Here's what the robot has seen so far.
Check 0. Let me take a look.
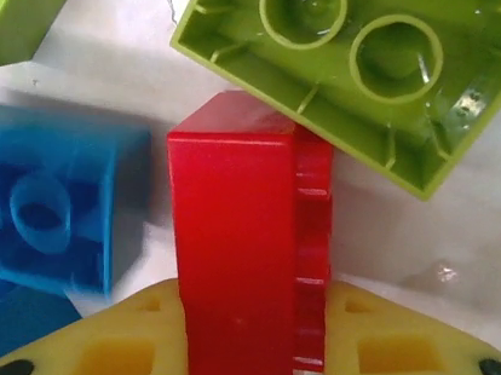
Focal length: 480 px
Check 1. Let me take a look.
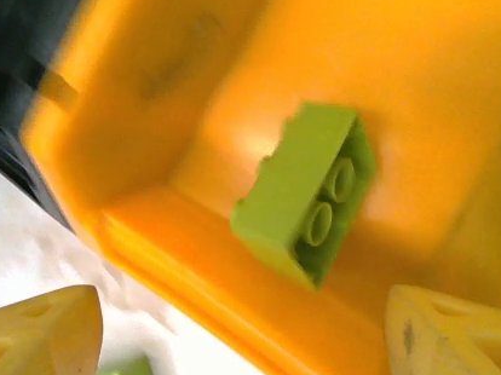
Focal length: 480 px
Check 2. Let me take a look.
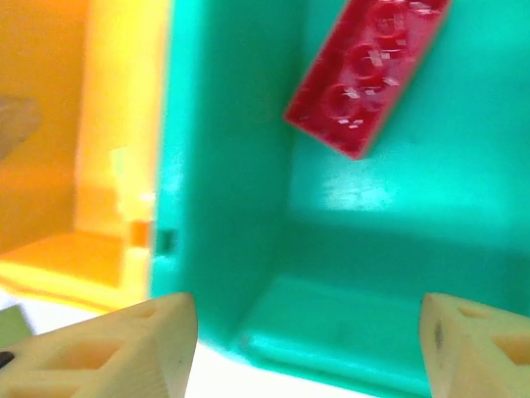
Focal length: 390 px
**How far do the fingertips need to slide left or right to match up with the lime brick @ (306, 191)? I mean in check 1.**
Right: 1.8 centimetres.

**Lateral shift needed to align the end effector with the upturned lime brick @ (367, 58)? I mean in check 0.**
Right: 2.4 centimetres.

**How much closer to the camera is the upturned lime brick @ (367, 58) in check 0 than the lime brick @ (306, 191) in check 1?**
4.3 centimetres.

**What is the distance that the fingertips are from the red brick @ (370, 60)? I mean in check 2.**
About 8.6 centimetres.

